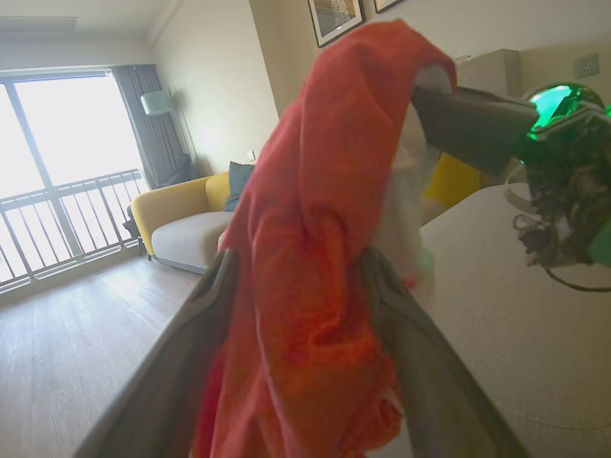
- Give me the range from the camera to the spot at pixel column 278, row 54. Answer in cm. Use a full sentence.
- The estimated depth of the spot at pixel column 278, row 54 from the camera is 230.0 cm.
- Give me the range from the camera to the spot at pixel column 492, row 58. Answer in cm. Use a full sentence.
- The estimated depth of the spot at pixel column 492, row 58 from the camera is 129.4 cm.
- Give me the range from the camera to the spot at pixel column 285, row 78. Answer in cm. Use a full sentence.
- The estimated depth of the spot at pixel column 285, row 78 from the camera is 234.8 cm.
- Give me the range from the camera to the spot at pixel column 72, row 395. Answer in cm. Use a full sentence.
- The estimated depth of the spot at pixel column 72, row 395 from the camera is 118.0 cm.
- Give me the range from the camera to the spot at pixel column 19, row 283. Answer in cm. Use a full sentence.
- The estimated depth of the spot at pixel column 19, row 283 from the camera is 282.7 cm.
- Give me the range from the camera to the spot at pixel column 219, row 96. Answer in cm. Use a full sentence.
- The estimated depth of the spot at pixel column 219, row 96 from the camera is 276.1 cm.
